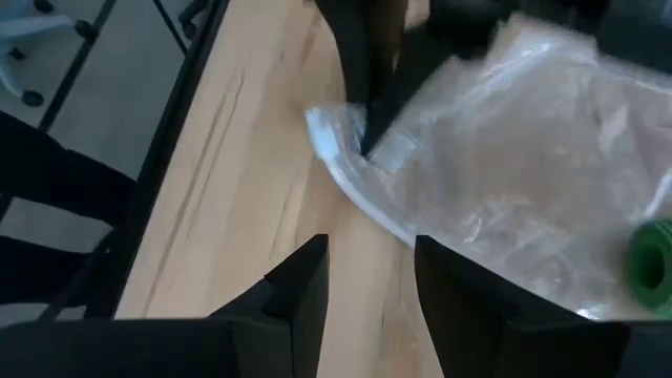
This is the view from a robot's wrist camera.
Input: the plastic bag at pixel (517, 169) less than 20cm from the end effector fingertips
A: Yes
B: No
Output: A
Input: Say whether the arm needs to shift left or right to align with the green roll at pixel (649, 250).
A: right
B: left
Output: A
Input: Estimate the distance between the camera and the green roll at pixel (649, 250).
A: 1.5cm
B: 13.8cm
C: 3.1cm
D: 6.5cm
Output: B
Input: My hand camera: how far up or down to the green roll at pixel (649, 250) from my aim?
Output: 1.6cm down
